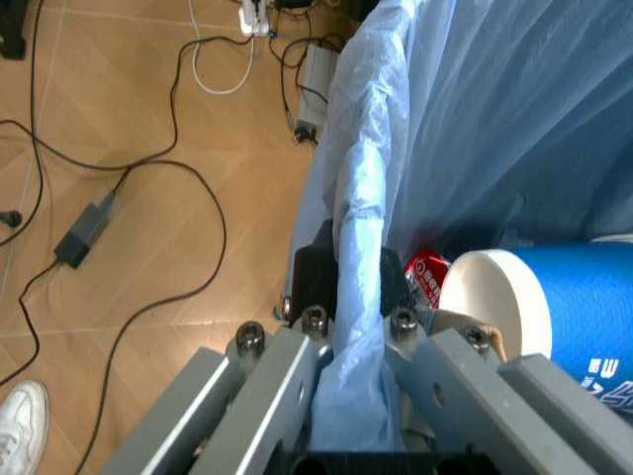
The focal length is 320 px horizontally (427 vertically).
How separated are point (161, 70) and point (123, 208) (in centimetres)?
37.7

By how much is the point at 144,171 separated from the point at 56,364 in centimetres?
42.6

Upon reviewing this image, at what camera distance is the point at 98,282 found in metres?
0.823

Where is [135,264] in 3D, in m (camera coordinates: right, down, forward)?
(-0.482, 0.055, 0.854)

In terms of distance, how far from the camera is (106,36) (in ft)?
3.395

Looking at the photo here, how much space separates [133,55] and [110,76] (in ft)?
0.292

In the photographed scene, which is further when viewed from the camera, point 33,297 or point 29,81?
point 29,81

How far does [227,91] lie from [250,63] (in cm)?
12.0

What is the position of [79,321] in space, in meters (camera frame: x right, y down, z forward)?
(-0.588, 0.156, 0.789)

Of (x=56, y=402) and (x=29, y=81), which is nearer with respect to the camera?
(x=56, y=402)

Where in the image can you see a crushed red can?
(425, 275)

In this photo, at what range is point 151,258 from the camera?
86.6 cm

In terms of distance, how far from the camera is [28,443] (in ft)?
2.212

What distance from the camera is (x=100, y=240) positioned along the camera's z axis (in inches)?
33.58

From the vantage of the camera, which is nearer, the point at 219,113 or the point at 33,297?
the point at 33,297

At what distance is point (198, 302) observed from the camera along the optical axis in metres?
0.859

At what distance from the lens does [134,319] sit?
81.6 cm

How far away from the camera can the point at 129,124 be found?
0.963 metres
